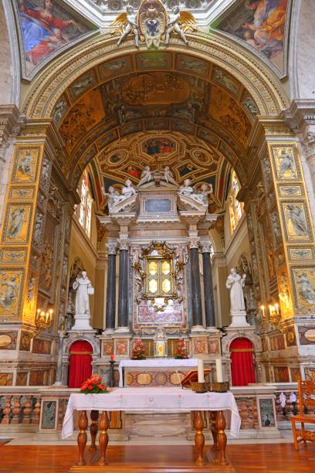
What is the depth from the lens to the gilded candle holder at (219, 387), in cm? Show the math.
Edges: (211, 387), (229, 387)
Actual size across the line of sight ~ 22.1 cm
Apparent size = 229 - 211 = 18 px
Focal length ~ 360 px
Distance = focal length * actual size / apparent size = 360 * 22.1 / 18 = 442.0 cm
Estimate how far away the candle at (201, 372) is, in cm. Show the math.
Edges: (200, 359), (201, 383)
Actual size across the line of sight ~ 29.1 cm
Apparent size = sqrt((201 - 200)**2 + (383 - 359)**2) = 24 px
Distance = focal length * actual size / apparent size = 360 * 29.1 / 24 = 436.5 cm
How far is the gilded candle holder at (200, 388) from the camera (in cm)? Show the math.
Edges: (191, 387), (208, 387)
Actual size across the line of sight ~ 20.6 cm
Apparent size = 208 - 191 = 17 px
Distance = focal length * actual size / apparent size = 360 * 20.6 / 17 = 436.2 cm
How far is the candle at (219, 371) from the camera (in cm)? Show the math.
Edges: (218, 358), (220, 382)
Actual size across the line of sight ~ 29.7 cm
Apparent size = sqrt((220 - 218)**2 + (382 - 358)**2) = 24 px
Distance = focal length * actual size / apparent size = 360 * 29.7 / 24 = 445.5 cm
